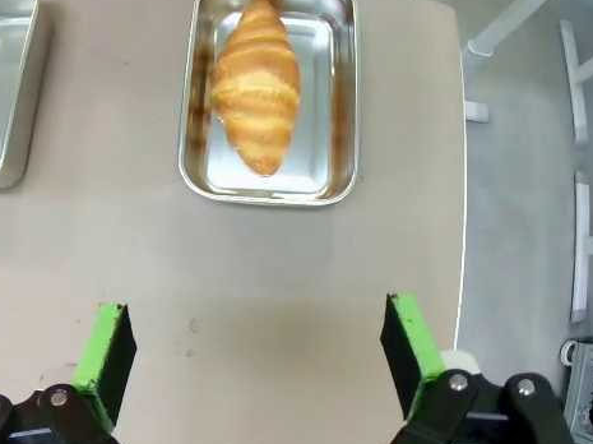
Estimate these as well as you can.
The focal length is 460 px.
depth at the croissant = 0.331 m
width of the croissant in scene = 0.066 m
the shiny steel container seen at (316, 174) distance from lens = 0.367 m
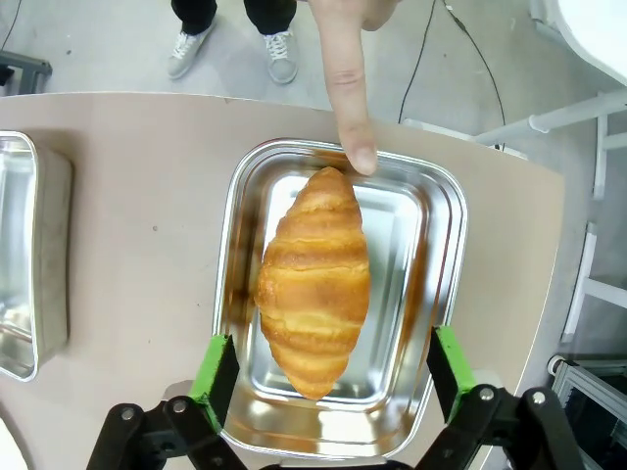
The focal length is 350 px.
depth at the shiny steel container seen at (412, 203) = 0.226 m
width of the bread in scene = 0.063 m
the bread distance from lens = 0.187 m
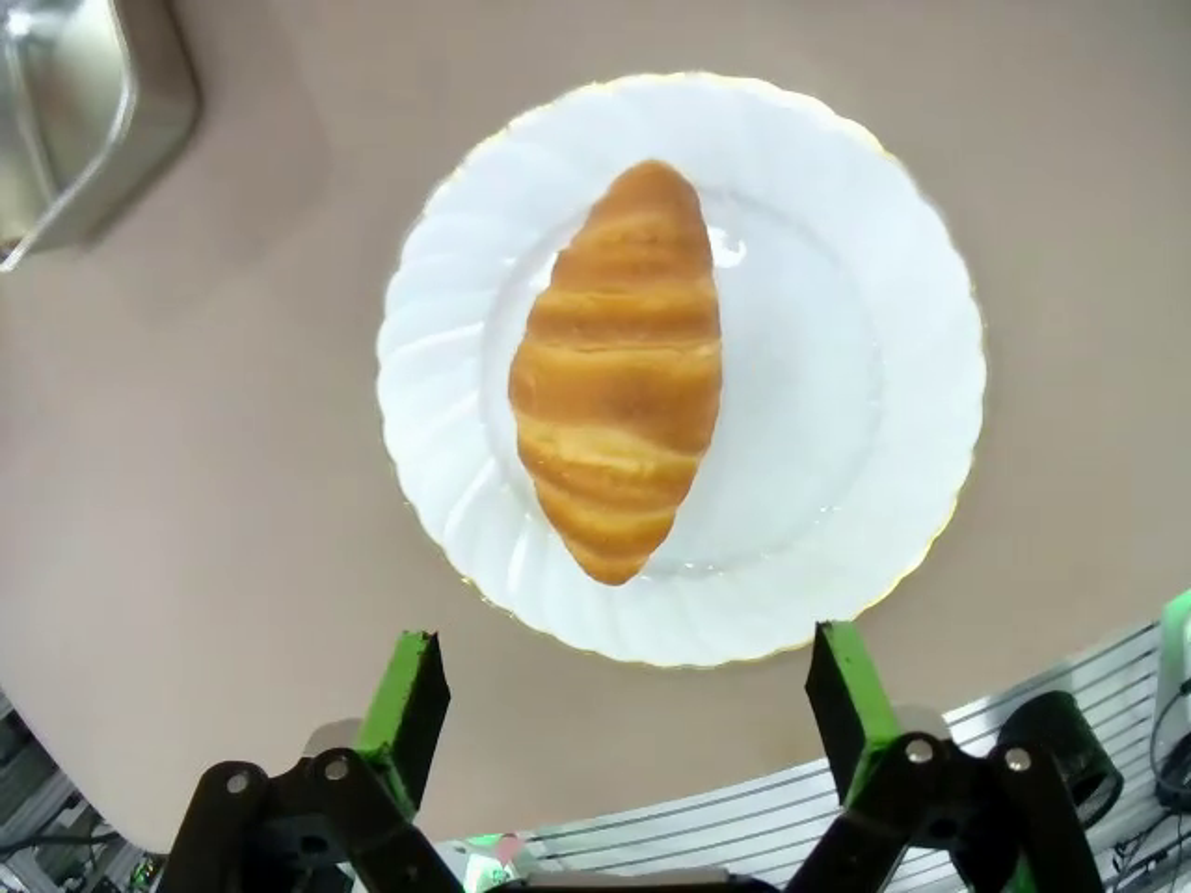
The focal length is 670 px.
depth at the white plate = 0.237 m
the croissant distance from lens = 0.195 m
